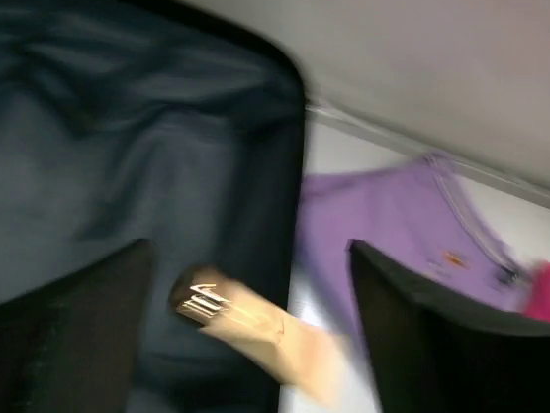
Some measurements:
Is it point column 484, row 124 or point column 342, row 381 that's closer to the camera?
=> point column 342, row 381
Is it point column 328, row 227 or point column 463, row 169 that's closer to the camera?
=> point column 328, row 227
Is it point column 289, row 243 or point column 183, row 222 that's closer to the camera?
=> point column 289, row 243
